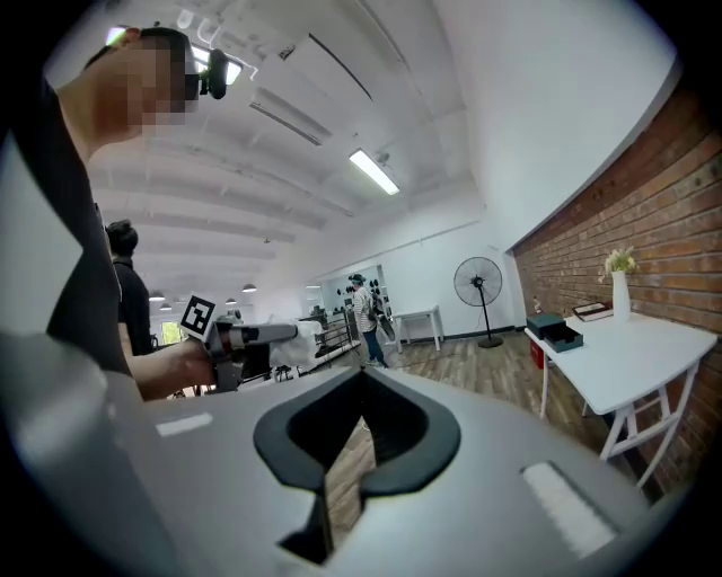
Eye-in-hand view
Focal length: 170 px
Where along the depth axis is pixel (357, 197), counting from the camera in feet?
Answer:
12.4
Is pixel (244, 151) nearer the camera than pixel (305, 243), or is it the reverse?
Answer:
pixel (244, 151)
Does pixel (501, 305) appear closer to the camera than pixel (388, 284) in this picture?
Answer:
yep
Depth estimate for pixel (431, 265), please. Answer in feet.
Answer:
11.1
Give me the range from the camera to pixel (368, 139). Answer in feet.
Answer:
6.8
